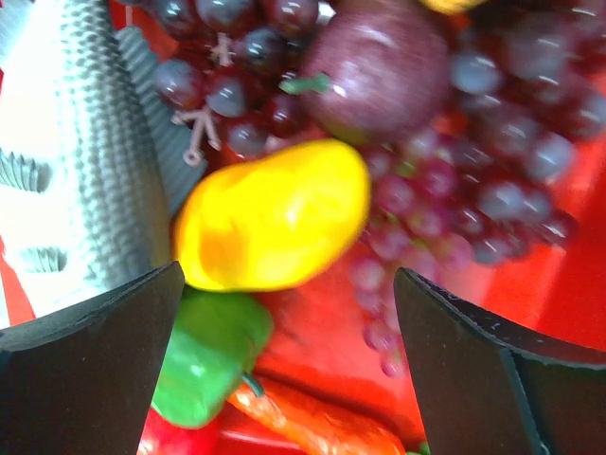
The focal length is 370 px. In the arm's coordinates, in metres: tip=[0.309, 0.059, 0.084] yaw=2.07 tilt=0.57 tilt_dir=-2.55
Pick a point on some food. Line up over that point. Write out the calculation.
Food: pixel (263, 223)
Spot straight below the gripper: (287, 273)
Error right in the picture ~ -0.010 m
Error up in the picture ~ 0.019 m
Picture right, in the arm's axes = (cos(yaw), sin(yaw)) = (cos(2.07), sin(2.07)) = (-0.479, 0.878)
Picture up, in the arm's axes = (-sin(yaw), cos(yaw)) = (-0.878, -0.479)
Move = error right * picture right + error up * picture up = -0.010 * (-0.479, 0.878) + 0.019 * (-0.878, -0.479) = (-0.012, -0.018) m
Goal = tip + move = (0.309, 0.059) + (-0.012, -0.018) = (0.297, 0.041) m
Distance to move = sqrt((-0.012)**2 + (-0.018)**2) = 0.022 m
Lined up before the move (within 0.02 m)? 0.022 >= 0.02, so no
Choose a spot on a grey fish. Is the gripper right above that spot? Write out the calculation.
Grey fish: pixel (96, 175)
Spot straight below the gripper: (287, 273)
Error right in the picture ~ -0.071 m
Error up in the picture ~ 0.039 m
Picture right, in the arm's axes = (cos(yaw), sin(yaw)) = (cos(2.07), sin(2.07)) = (-0.479, 0.878)
Picture up, in the arm's axes = (-sin(yaw), cos(yaw)) = (-0.878, -0.479)
Move = error right * picture right + error up * picture up = -0.071 * (-0.479, 0.878) + 0.039 * (-0.878, -0.479) = (0.000, -0.081) m
Goal = tip + move = (0.309, 0.059) + (0.000, -0.081) = (0.309, -0.022) m
Distance to move = sqrt(0.000**2 + (-0.081)**2) = 0.081 m
Lined up (within 0.02 m)? 0.081 >= 0.02, so no
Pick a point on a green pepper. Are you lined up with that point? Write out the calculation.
Green pepper: pixel (222, 331)
Spot straight below the gripper: (287, 273)
Error right in the picture ~ -0.035 m
Error up in the picture ~ -0.041 m
Picture right, in the arm's axes = (cos(yaw), sin(yaw)) = (cos(2.07), sin(2.07)) = (-0.479, 0.878)
Picture up, in the arm's axes = (-sin(yaw), cos(yaw)) = (-0.878, -0.479)
Move = error right * picture right + error up * picture up = -0.035 * (-0.479, 0.878) + (-0.041) * (-0.878, -0.479) = (0.053, -0.011) m
Goal = tip + move = (0.309, 0.059) + (0.053, -0.011) = (0.362, 0.048) m
Distance to move = sqrt(0.053**2 + (-0.011)**2) = 0.054 m
Lined up (within 0.02 m)? 0.054 >= 0.02, so no
